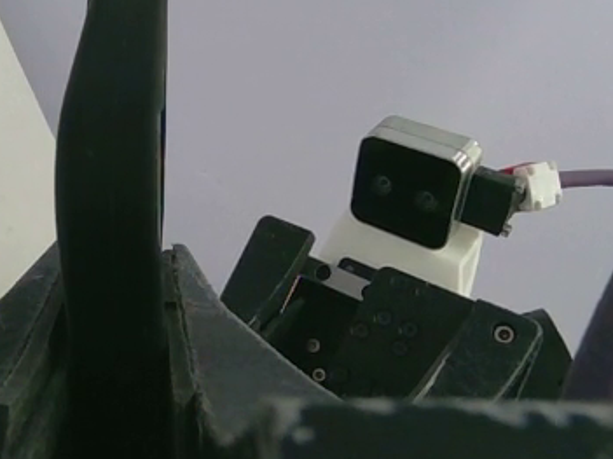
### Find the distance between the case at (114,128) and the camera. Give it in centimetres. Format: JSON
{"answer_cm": 8.1}

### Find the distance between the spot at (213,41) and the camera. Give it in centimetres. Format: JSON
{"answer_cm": 77.9}

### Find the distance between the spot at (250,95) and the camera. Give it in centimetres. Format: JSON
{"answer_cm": 79.2}

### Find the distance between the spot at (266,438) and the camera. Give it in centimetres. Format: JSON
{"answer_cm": 3.4}

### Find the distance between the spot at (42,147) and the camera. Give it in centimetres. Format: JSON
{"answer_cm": 70.9}

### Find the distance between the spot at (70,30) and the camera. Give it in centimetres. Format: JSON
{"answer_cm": 77.4}

